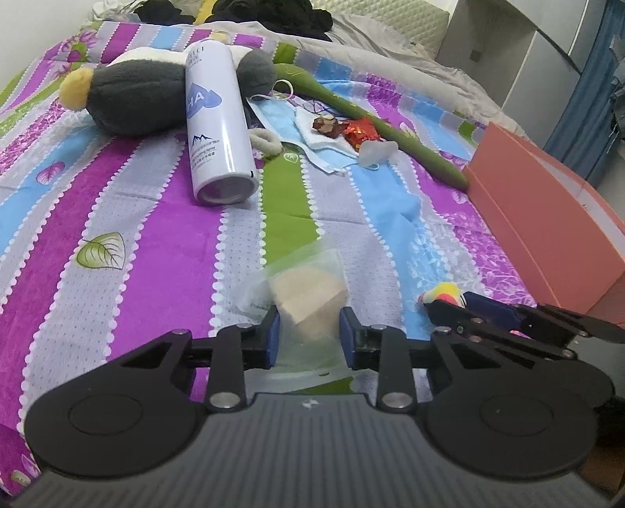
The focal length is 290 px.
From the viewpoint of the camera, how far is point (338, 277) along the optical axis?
0.163 m

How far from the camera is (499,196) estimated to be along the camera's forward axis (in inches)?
13.60

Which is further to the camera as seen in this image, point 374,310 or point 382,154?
point 382,154

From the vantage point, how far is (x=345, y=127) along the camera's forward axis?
1.313 ft

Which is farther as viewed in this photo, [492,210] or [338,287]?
[492,210]

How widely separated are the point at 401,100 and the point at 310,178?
0.444 metres

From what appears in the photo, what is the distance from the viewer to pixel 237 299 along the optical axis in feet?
0.624

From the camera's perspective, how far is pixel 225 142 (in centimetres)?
24.1

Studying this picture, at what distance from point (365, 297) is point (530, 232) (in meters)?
0.241

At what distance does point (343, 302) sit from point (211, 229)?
0.437ft

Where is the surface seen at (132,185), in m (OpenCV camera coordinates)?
(-0.179, -0.061, 0.248)

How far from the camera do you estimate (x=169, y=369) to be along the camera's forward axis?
6.7cm

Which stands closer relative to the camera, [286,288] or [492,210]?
[286,288]

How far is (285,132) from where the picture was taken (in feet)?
1.269

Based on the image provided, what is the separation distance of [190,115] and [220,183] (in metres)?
0.091

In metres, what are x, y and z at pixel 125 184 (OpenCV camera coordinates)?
(-0.187, -0.062, 0.247)

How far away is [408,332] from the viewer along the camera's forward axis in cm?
20.5

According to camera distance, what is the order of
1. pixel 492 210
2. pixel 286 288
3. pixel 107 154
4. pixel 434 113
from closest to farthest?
pixel 286 288
pixel 107 154
pixel 492 210
pixel 434 113

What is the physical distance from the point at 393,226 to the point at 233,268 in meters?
0.164

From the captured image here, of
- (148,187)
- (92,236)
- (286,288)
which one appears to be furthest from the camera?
(148,187)

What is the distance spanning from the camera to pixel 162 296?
6.94 inches

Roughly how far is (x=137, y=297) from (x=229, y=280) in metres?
0.068

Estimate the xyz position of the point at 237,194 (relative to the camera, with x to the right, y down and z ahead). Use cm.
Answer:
(-6.9, -4.8, 26.3)
